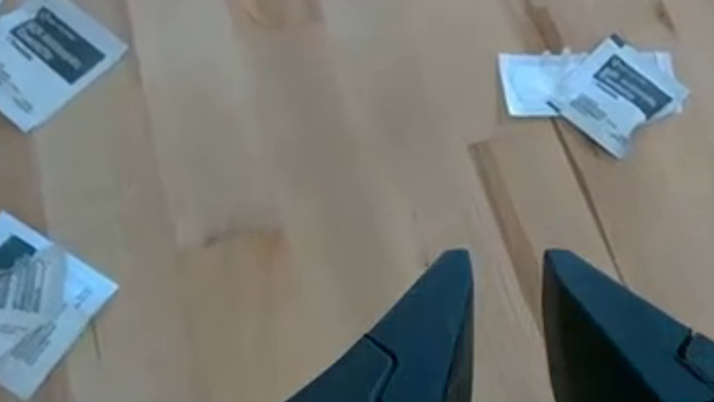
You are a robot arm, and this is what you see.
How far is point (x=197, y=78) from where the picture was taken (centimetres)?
The camera sees point (x=197, y=78) at a depth of 31.2 centimetres.

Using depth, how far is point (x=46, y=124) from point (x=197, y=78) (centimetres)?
The distance separating point (x=46, y=124) and point (x=197, y=78) is roughly 6.4 centimetres.

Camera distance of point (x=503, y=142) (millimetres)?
From the lens, point (x=503, y=142) is about 304 millimetres away.

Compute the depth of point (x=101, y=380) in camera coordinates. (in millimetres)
Point (x=101, y=380) has a depth from the camera of 268 millimetres.

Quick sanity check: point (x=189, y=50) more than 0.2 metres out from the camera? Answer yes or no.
Yes

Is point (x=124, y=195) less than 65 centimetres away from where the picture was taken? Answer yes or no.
Yes

